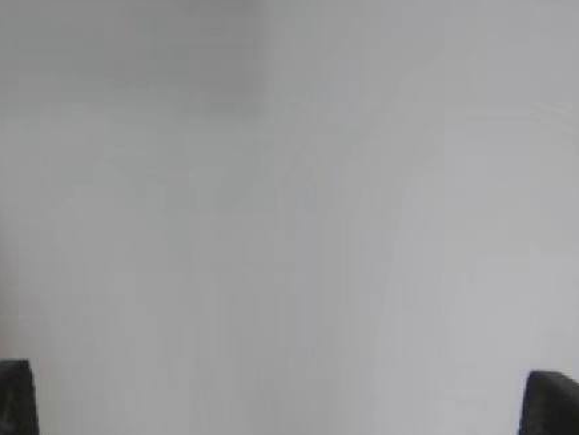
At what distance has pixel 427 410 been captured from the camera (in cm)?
29.4

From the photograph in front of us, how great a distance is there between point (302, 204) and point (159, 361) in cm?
9.2

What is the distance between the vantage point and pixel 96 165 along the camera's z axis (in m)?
0.270

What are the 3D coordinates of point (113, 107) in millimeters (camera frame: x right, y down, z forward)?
(-69, -43, 266)

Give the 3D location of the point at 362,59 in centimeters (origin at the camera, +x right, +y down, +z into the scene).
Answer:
(2.8, -6.1, 26.4)

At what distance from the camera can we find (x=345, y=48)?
264mm

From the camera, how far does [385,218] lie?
0.276 m

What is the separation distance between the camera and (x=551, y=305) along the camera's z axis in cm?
28.4

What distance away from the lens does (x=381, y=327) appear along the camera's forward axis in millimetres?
285

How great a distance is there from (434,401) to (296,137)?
12.9 centimetres

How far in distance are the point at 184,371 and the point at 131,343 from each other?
0.026 metres

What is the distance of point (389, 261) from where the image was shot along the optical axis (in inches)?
11.01

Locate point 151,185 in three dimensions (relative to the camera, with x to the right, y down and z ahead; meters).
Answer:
(-0.056, -0.013, 0.272)

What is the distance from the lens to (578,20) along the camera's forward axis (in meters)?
0.262

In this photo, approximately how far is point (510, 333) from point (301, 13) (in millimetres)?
157

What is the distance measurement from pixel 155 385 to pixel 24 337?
0.058m

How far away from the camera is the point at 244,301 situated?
283mm

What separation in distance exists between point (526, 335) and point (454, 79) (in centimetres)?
11.2
